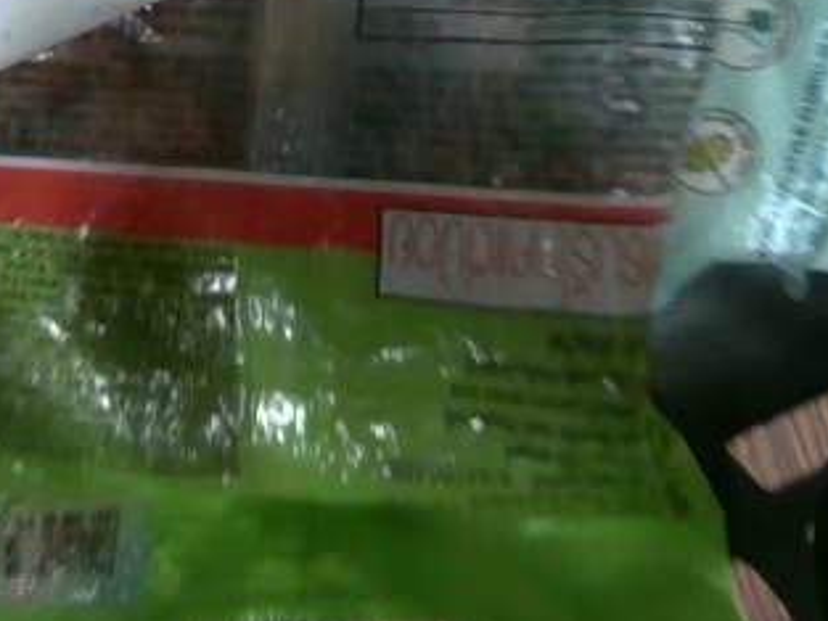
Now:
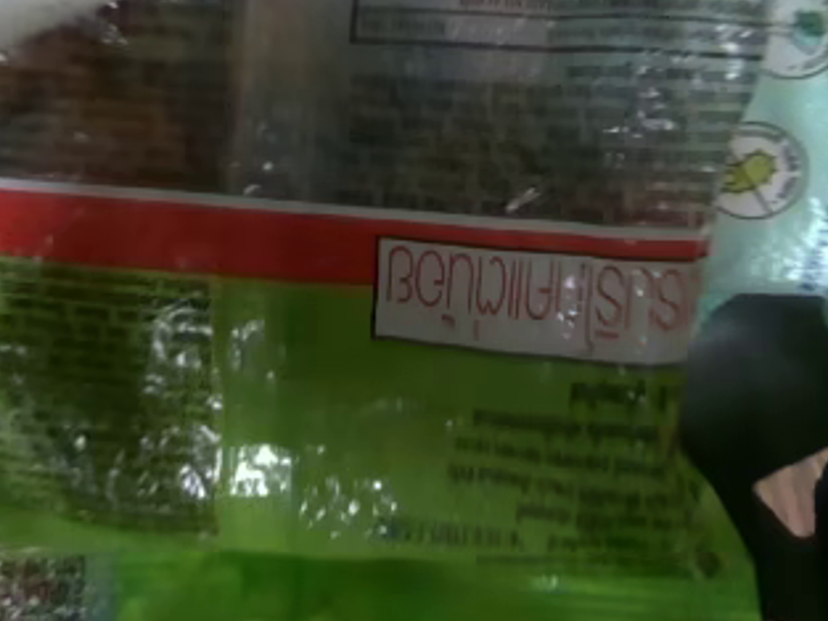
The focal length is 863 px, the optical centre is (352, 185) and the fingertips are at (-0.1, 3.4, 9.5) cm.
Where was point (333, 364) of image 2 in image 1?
[342, 320]
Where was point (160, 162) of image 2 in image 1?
[190, 144]
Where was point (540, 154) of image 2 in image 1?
[522, 133]
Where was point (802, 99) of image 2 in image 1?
[755, 87]
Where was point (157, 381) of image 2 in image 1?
[188, 338]
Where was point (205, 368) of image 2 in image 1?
[230, 326]
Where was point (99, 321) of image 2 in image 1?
[137, 284]
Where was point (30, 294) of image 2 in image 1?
[75, 262]
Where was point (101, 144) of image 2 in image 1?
[139, 129]
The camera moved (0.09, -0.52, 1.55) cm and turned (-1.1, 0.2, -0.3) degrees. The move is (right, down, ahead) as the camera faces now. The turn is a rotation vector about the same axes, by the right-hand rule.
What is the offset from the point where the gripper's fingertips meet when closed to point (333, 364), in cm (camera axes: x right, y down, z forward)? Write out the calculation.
Match in image 1: (342, 320)
Lens distortion: small
Corrected for the turn = (342, 320) rotated by (1.1, -0.2, 0.3) degrees = (338, 303)
Shift in y = 303 - 364 = -61 px
Pixels from centre = 303 - 185 = 118 px
Depth = (focal length * move down - pixels from centre * move ahead) / shift = (863 * (-0.52) - 118 * 1.55) / (-61) = (-448.76 - 182.9) / (-61) = -631.66 / (-61) = 10.4 cm
Right of the camera = (x - centre x) * depth / focal length = (333 - 352) * 10.4 / 863 = -0.2 cm
Down from the camera = (y - centre y) * depth / focal length = (364 - 185) * 10.4 / 863 = 2.2 cm
Offset = (right, down, depth) - fingertips = (-0.2, 2.2, 10.4) - (-0.1, 3.4, 9.5) = (-0.1, -1.2, 0.9) cm
Is that point where the fingertips would close? maybe
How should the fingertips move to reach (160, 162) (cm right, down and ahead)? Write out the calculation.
Match in image 1: (190, 144)
Lens distortion: small
Corrected for the turn = (190, 144) rotated by (1.1, -0.2, 0.3) degrees = (187, 126)
Shift in y = 126 - 162 = -36 px
Pixels from centre = 126 - 185 = -59 px
Depth = (focal length * move down - pixels from centre * move ahead) / shift = (863 * (-0.52) - (-59) * 1.55) / (-36) = (-448.76 - (-91.45)) / (-36) = -357.31 / (-36) = 9.9 cm
Right of the camera = (x - centre x) * depth / focal length = (160 - 352) * 9.9 / 863 = -2.2 cm
Down from the camera = (y - centre y) * depth / focal length = (162 - 185) * 9.9 / 863 = -0.3 cm
Offset = (right, down, depth) - fingertips = (-2.2, -0.3, 9.9) - (-0.1, 3.4, 9.5) = (-2.1, -3.7, 0.4) cm
Is that point where the fingertips would close? no
